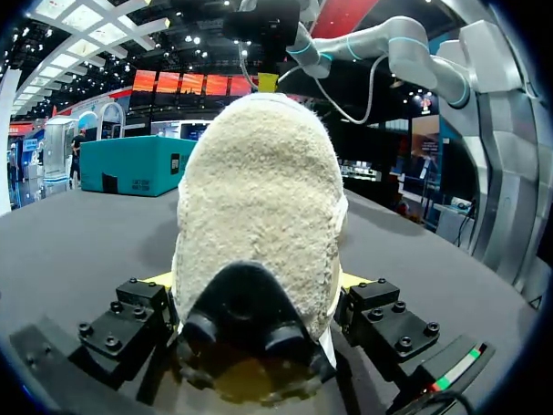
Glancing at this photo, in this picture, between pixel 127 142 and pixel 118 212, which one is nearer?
pixel 118 212

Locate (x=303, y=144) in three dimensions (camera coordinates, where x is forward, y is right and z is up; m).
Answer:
(0.071, 0.011, 0.024)

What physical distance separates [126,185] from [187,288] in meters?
0.45

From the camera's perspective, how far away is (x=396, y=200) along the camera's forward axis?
3048 millimetres

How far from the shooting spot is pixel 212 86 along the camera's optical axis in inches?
166.92

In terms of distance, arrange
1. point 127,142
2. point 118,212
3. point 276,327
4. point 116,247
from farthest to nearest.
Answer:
point 127,142
point 118,212
point 116,247
point 276,327

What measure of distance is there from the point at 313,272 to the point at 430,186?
2.92 meters

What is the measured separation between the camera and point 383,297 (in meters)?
0.07

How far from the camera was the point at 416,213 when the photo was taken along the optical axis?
289.7 centimetres

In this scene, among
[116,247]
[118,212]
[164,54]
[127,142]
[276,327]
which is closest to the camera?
[276,327]

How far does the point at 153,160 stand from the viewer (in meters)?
0.35

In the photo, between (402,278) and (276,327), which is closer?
(276,327)

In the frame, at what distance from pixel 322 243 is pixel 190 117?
5345mm

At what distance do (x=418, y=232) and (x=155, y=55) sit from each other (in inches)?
254.82

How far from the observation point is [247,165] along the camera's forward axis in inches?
2.70

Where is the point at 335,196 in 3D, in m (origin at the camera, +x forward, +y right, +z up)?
(0.075, 0.024, 0.004)

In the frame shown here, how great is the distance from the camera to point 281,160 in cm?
7.0

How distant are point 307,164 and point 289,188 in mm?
12

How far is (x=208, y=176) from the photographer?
0.227 feet

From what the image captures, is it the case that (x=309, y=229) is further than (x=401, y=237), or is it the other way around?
(x=401, y=237)

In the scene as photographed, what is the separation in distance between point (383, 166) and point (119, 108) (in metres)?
6.46

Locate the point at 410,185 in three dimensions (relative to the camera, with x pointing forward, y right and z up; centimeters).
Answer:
(330.6, 280.6, 43.3)

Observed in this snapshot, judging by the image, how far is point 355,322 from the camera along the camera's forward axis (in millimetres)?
69
